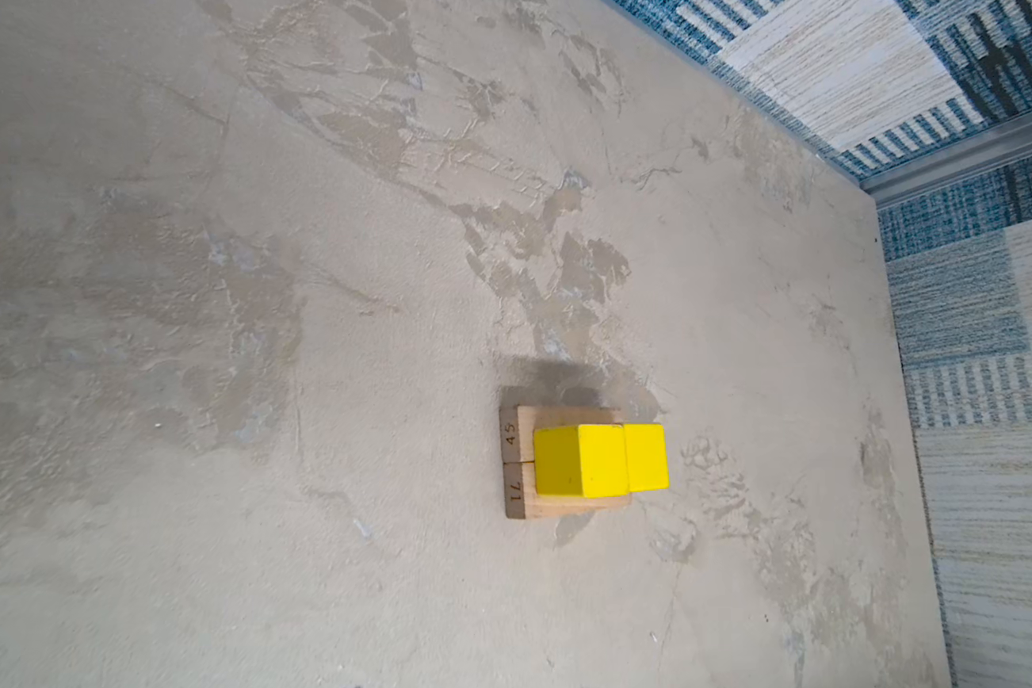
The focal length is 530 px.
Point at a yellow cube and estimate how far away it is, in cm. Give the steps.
Location: (579, 453)
Edge pixels: (535, 463), (627, 459)
Apparent size = sqrt((627 - 535)^2 + (463 - 459)^2) = 92 px
Physical size: about 4.2 cm
Distance = focal length * physical size / apparent size = 530 * 4.2 / 92 = 24.2 cm
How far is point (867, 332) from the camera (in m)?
0.563
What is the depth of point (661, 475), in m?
0.259
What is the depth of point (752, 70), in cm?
50.1
